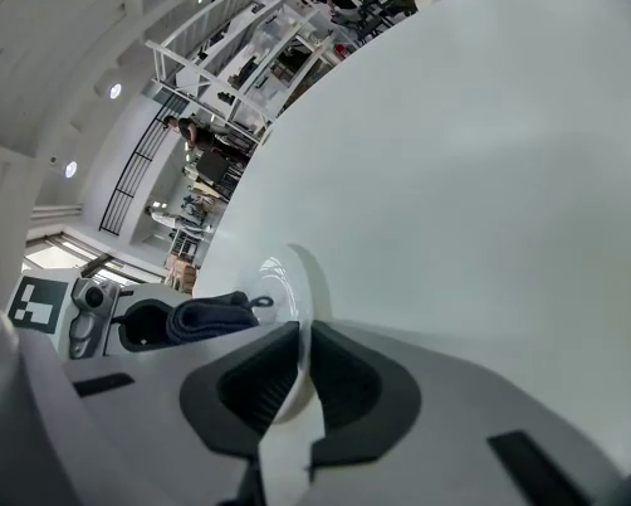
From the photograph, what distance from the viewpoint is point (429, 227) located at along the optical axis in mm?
105

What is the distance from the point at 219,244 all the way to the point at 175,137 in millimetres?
7811

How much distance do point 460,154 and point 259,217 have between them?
297 mm

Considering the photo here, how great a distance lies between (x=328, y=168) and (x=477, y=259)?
17.4 centimetres

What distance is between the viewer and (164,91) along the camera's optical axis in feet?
14.64

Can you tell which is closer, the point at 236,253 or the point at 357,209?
the point at 357,209

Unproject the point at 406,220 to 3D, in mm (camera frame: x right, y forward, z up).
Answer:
(60, 118, 20)

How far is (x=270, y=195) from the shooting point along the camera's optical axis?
0.31 m

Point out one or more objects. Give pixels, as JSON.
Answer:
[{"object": "plate", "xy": [282, 291]}, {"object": "cloth", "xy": [213, 315]}]

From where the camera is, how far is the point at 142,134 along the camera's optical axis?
14.340 feet

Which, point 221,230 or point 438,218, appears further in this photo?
point 221,230

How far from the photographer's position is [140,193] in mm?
4754

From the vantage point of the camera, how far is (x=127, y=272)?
3.99 metres

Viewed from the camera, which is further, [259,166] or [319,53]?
[319,53]

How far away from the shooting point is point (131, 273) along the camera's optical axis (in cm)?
407.9

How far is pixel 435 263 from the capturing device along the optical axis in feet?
0.32

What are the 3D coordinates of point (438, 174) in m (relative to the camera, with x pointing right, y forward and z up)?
(0.082, 0.107, 0.050)

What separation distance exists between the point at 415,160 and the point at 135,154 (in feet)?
27.12
